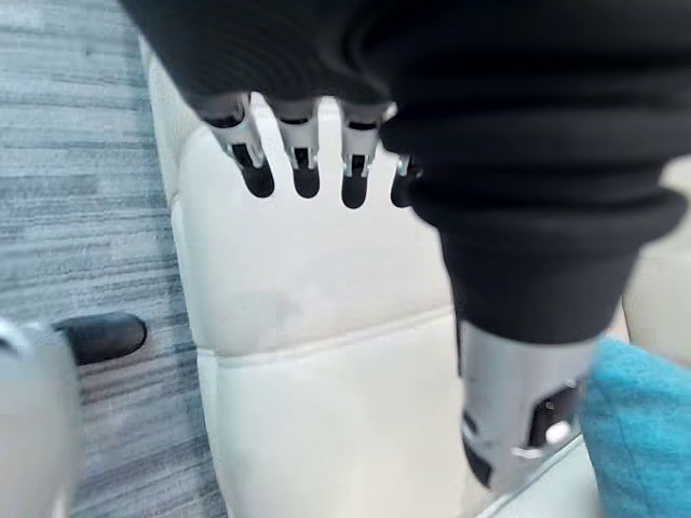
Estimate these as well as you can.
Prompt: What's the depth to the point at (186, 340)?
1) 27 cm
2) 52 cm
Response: 2)

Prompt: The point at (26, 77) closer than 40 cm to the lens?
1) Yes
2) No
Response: 2)

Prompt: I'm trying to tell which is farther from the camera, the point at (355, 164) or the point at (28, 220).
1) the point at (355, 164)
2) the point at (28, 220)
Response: 2)

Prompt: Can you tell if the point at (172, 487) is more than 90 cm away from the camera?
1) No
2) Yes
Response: 1)

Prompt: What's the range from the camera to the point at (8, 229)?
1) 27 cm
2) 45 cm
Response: 2)

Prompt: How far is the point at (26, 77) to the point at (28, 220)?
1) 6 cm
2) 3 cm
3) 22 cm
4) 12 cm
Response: 3)

